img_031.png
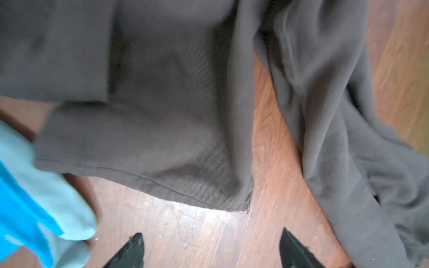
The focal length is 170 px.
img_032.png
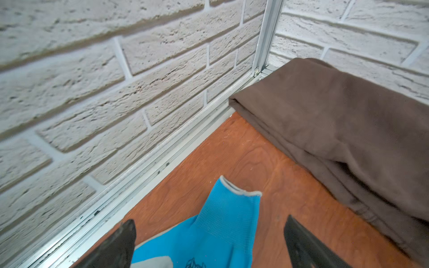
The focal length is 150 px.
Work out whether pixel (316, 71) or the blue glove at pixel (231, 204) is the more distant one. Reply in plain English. Probably pixel (316, 71).
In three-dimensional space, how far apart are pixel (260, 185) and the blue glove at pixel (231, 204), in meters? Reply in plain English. approx 0.054 m
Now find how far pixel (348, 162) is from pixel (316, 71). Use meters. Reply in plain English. About 0.205 m apart.
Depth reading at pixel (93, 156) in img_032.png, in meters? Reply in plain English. Depth: 0.211 m.
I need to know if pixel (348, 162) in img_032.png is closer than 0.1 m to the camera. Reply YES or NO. NO
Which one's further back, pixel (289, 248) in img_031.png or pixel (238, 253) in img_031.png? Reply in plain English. Pixel (238, 253) in img_031.png is more distant.
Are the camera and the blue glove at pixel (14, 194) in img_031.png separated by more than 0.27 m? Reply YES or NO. NO
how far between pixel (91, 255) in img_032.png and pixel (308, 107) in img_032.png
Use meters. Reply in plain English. That's roughly 0.353 m.
